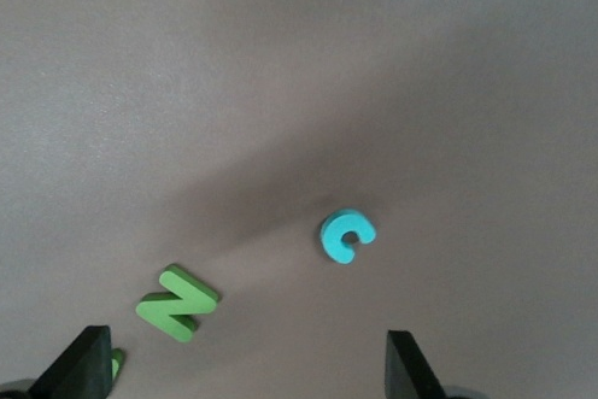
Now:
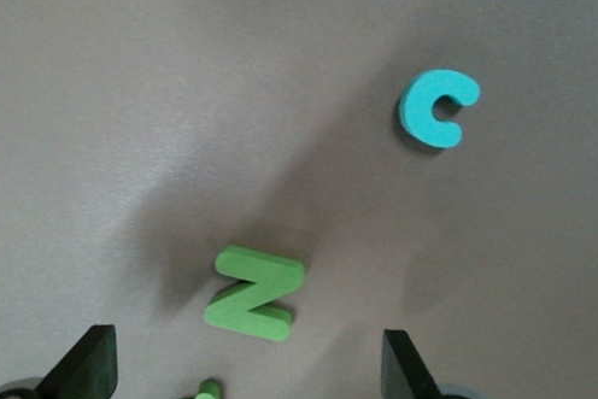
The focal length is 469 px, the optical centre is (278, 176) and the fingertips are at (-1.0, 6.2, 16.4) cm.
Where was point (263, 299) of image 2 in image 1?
[182, 311]
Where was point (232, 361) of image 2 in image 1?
[140, 342]
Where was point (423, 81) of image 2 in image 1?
[339, 219]
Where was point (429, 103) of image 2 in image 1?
[341, 233]
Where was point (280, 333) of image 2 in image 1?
[184, 336]
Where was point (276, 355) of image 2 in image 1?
[174, 348]
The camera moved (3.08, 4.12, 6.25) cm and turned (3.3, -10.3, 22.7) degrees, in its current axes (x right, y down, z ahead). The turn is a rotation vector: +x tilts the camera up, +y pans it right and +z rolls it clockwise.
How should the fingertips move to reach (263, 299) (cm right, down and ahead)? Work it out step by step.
Match in image 1: (182, 311)
Lens distortion: small
Without the rotation = (182, 311) rotated by (-3.3, 10.3, -22.7) degrees = (329, 349)
Shift in x = 329 − 263 = 66 px
Pixels from centre = 329 − 278 = 51 px
Depth = (focal length × move right − pixels from centre × move ahead) / shift = (469 × 3.08 − 51 × 6.25) / 66 = (1444.52 − 318.75) / 66 = 1125.77 / 66 = 17.1 cm
Right of the camera = (x − centre x) × depth / focal length = (263 − 278) × 17.1 / 469 = -0.5 cm
Down from the camera = (y − centre y) × depth / focal length = (299 − 176) × 17.1 / 469 = 4.5 cm
From the fingertips = (right, down, depth) − fingertips = (-0.5, 4.5, 17.1) − (-1.0, 6.2, 16.4) = (0.5, -1.7, 0.7) cm
Between the fingers? maybe
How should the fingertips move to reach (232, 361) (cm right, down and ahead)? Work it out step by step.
Match in image 1: (140, 342)
Lens distortion: small
Without the rotation = (140, 342) rotated by (-3.3, 10.3, -22.7) degrees = (303, 393)
Shift in x = 303 − 232 = 71 px
Pixels from centre = 303 − 278 = 25 px
Depth = (focal length × move right − pixels from centre × move ahead) / shift = (469 × 3.08 − 25 × 6.25) / 71 = (1444.52 − 156.25) / 71 = 1288.27 / 71 = 18.1 cm
Right of the camera = (x − centre x) × depth / focal length = (232 − 278) × 18.1 / 469 = -1.8 cm
Down from the camera = (y − centre y) × depth / focal length = (361 − 176) × 18.1 / 469 = 7.1 cm
From the fingertips = (right, down, depth) − fingertips = (-1.8, 7.1, 18.1) − (-1.0, 6.2, 16.4) = (-0.8, 0.9, 1.7) cm
Between the fingers? maybe
